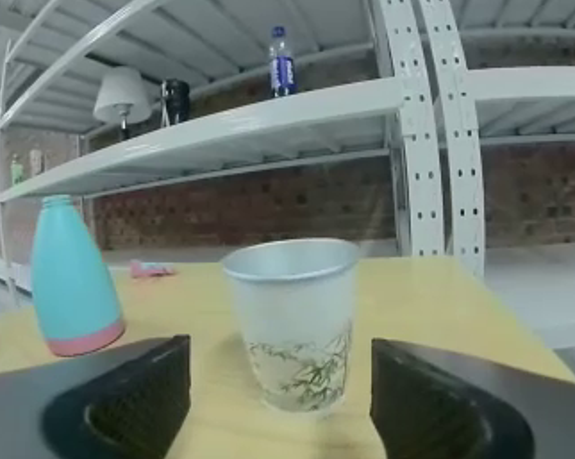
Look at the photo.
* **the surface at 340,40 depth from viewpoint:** 0.87 m
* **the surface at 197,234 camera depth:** 1.34 m
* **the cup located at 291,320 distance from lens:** 0.12 m
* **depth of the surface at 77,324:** 0.19 m
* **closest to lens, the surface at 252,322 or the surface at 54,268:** the surface at 252,322
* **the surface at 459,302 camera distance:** 0.25 m
